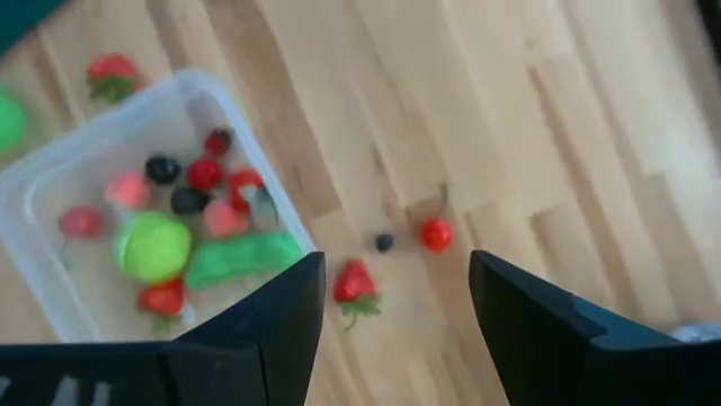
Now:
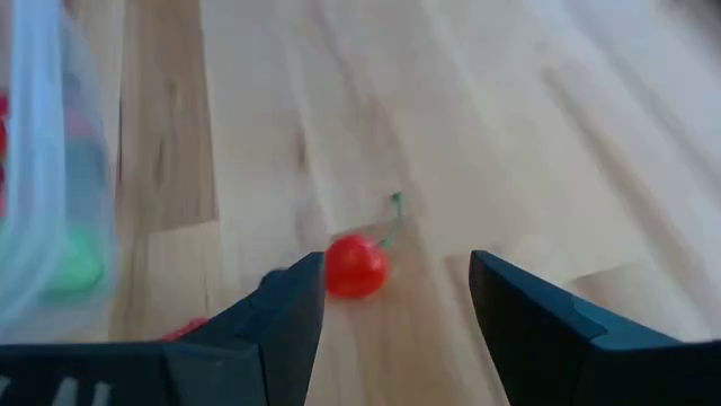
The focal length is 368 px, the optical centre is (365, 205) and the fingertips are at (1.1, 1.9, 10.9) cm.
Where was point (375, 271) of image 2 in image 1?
[445, 239]
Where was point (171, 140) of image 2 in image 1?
[299, 161]
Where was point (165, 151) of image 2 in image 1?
[298, 170]
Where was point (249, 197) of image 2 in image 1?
[354, 192]
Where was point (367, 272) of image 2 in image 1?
[441, 240]
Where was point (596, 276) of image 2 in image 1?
[543, 214]
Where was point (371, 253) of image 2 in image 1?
[443, 229]
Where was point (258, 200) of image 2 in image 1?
[360, 193]
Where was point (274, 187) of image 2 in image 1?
[366, 184]
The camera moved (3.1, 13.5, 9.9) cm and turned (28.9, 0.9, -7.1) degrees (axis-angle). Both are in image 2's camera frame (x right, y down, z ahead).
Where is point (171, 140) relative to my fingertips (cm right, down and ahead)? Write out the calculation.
In image 1: (299, 161)
Lens distortion: small
Corrected for the turn = (299, 161) rotated by (-28.9, -0.9, 7.1) degrees = (282, 345)
Shift in y = 345 - 140 = 205 px
Pixels from centre = 345 - 205 = 140 px
Depth = (focal length * move down - pixels from centre * move ahead) / shift = (368 * 13.5 - 140 * 9.9) / 205 = (4968 - 1386) / 205 = 3582 / 205 = 17.5 cm
Right of the camera = (x - centre x) * depth / focal length = (171 - 365) * 17.5 / 368 = -9.2 cm
Down from the camera = (y - centre y) * depth / focal length = (140 - 205) * 17.5 / 368 = -3.1 cm
Offset = (right, down, depth) - fingertips = (-9.2, -3.1, 17.5) - (1.1, 1.9, 10.9) = (-10.3, -5.0, 6.6) cm
If I closed now, would that point be between the fingertips? no
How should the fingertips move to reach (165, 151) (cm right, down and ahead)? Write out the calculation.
In image 1: (298, 170)
Lens distortion: small
Corrected for the turn = (298, 170) rotated by (-28.9, -0.9, 7.1) degrees = (279, 355)
Shift in y = 355 - 151 = 204 px
Pixels from centre = 355 - 205 = 150 px
Depth = (focal length * move down - pixels from centre * move ahead) / shift = (368 * 13.5 - 150 * 9.9) / 204 = (4968 - 1485) / 204 = 3483 / 204 = 17.1 cm
Right of the camera = (x - centre x) * depth / focal length = (165 - 365) * 17.1 / 368 = -9.3 cm
Down from the camera = (y - centre y) * depth / focal length = (151 - 205) * 17.1 / 368 = -2.5 cm
Offset = (right, down, depth) - fingertips = (-9.3, -2.5, 17.1) - (1.1, 1.9, 10.9) = (-10.4, -4.4, 6.2) cm
If I closed now, would that point be between the fingertips? no
